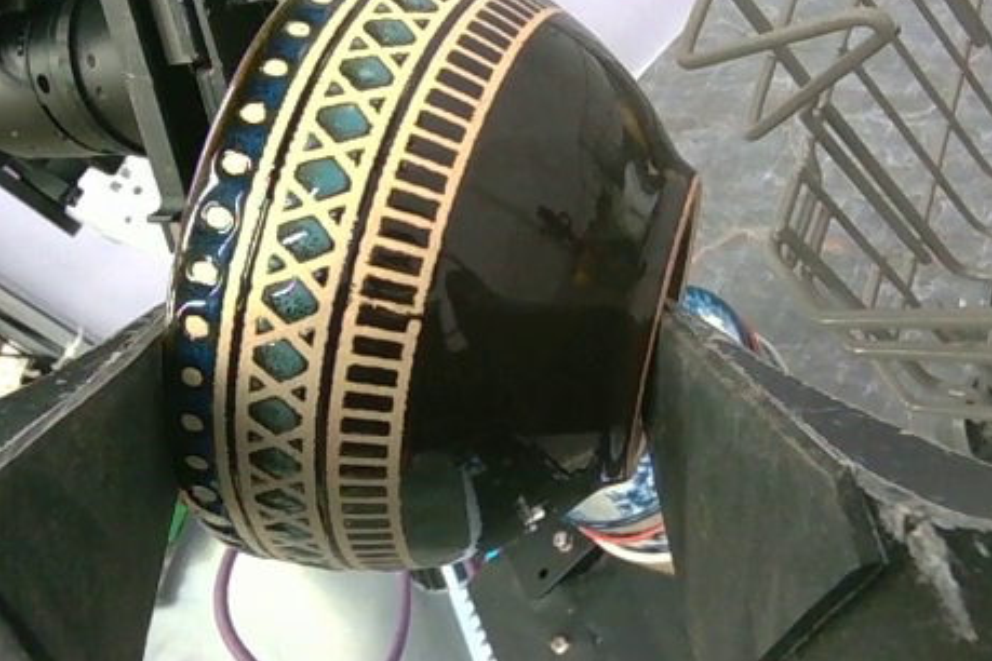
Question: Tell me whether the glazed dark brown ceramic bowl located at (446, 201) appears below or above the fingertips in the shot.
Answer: Above

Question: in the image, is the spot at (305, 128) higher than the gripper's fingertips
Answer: Yes

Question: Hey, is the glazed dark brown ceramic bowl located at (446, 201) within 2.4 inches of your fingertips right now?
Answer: Yes

